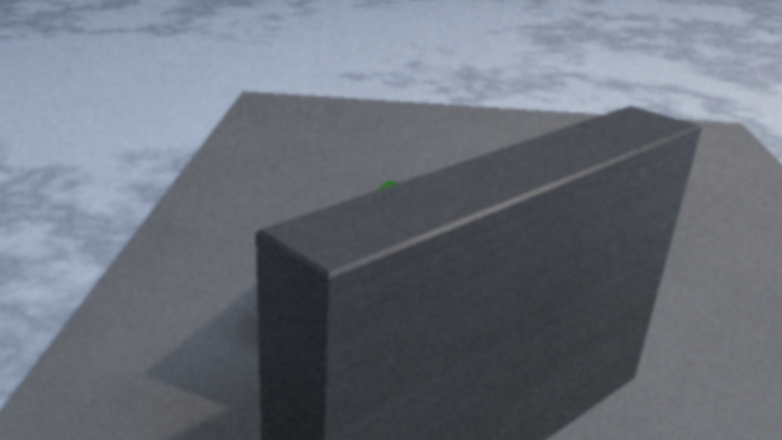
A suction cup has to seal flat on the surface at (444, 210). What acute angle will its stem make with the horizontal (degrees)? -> 90°
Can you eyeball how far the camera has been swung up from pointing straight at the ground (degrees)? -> 64°
